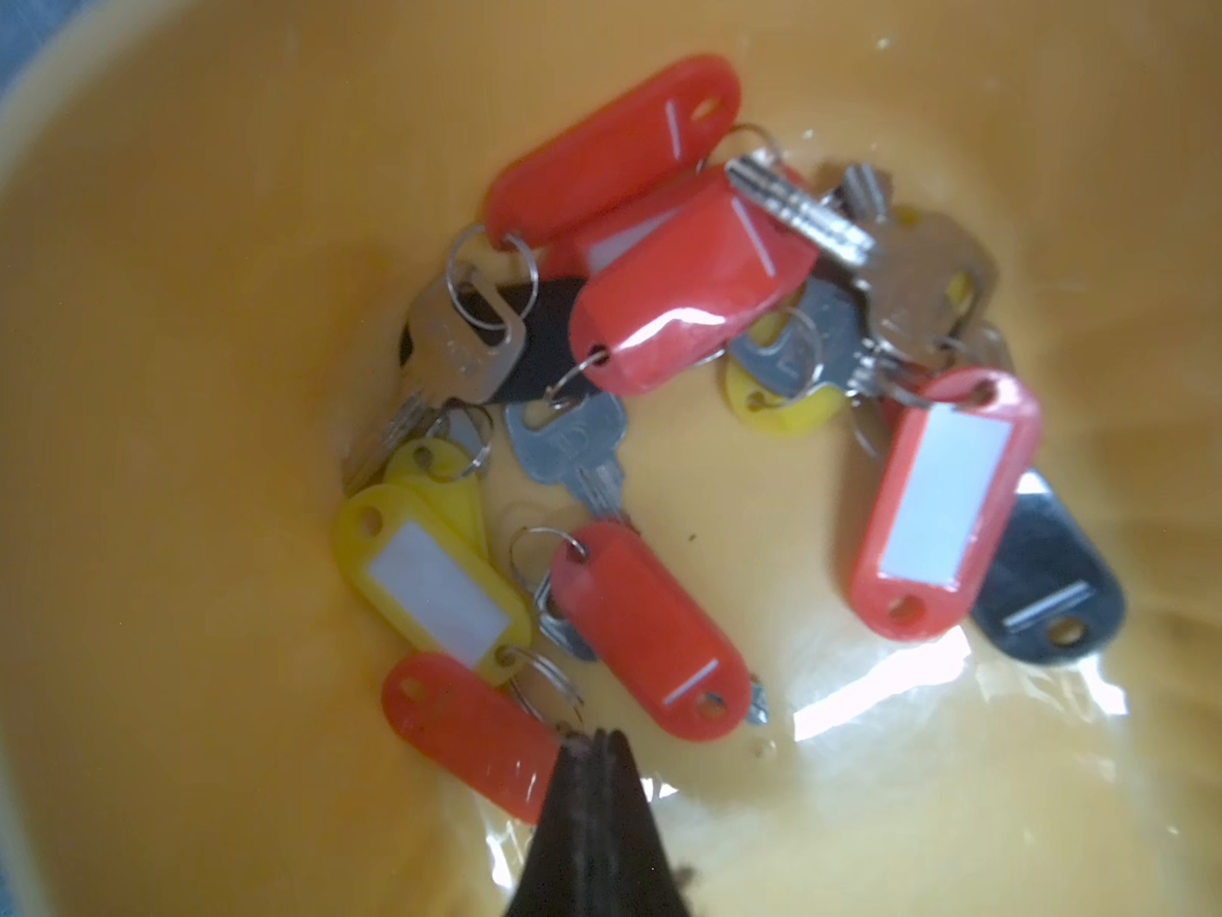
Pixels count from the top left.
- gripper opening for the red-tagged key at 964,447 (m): 0.02
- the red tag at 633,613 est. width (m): 0.02
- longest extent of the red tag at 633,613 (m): 0.04
